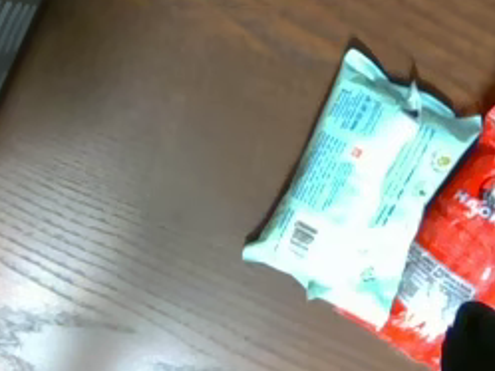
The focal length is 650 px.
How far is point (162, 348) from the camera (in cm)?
38.6
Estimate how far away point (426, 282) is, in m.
0.35
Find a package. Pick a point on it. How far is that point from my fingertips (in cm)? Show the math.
Where the fingertips would meet: pixel (179, 337), depth ≈ 9.5 cm
Package: pixel (390, 139), depth ≈ 34.5 cm
Ahead = object depth - fingertip depth = 34.5 - 9.5 = 25.0 cm
Right of the fingertips ≈ 11.0 cm
Down from the fingertips ≈ -1.8 cm
Total distance = sqrt(ahead^2 + right^2 + down^2) = sqrt(25.0^2 + 11.0^2 + (-1.8)^2) = 27.4 cm
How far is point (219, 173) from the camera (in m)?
0.38
